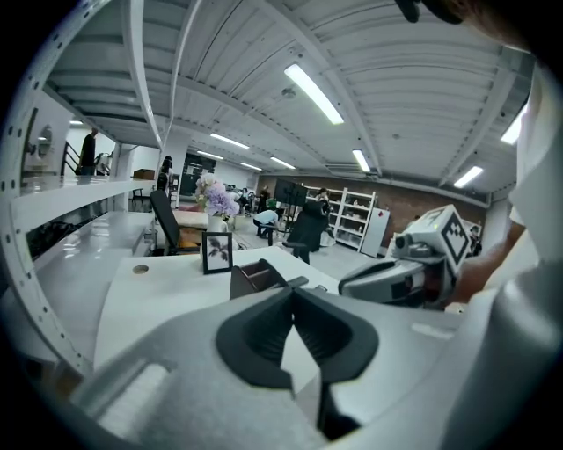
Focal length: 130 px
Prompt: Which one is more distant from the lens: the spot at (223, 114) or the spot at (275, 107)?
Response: The spot at (223, 114), I'd say.

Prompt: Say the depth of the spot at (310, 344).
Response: Somewhere near 0.08m.

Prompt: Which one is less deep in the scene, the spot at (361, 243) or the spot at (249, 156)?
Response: the spot at (361, 243)

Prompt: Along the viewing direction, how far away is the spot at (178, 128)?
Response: Looks like 3.13m.

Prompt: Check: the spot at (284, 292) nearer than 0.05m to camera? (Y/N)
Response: N

